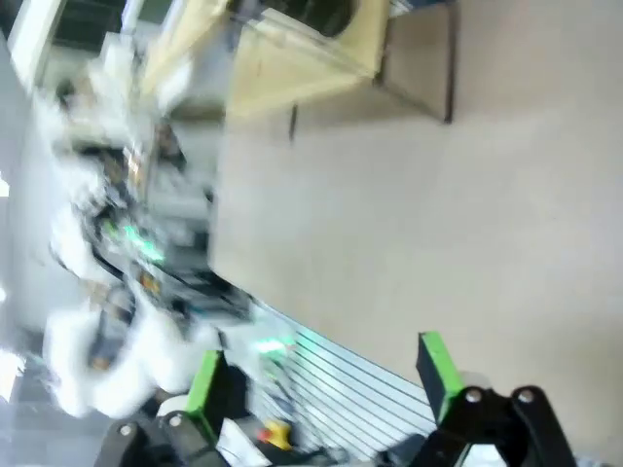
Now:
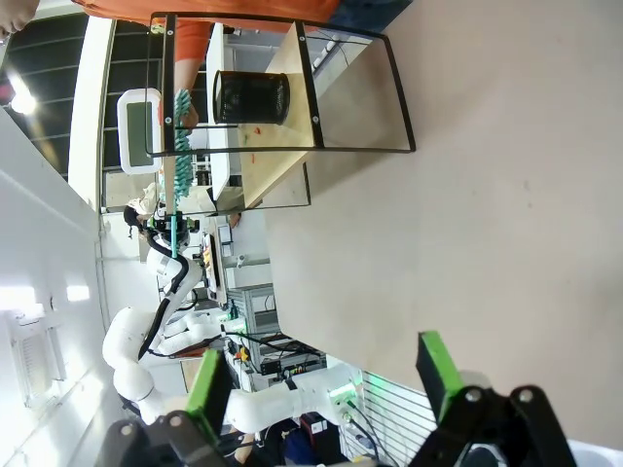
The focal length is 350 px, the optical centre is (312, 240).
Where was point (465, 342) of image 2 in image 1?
[456, 326]
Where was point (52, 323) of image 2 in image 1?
out of view
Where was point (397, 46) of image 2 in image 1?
[459, 18]
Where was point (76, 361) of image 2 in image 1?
out of view
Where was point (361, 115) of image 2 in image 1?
[391, 70]
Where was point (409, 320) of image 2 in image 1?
[391, 291]
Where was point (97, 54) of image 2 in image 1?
out of view
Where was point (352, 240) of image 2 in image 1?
[340, 194]
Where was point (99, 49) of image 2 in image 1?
out of view
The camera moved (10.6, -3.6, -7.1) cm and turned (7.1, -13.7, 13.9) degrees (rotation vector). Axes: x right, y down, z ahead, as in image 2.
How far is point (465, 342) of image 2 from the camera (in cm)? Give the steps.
In image 1: (456, 326)
Lens distortion: too large to triangulate
Depth by eye: about 42.6 cm
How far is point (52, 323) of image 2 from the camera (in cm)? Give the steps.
In image 1: out of view, so can't triangulate
Depth by eye: about 284.1 cm
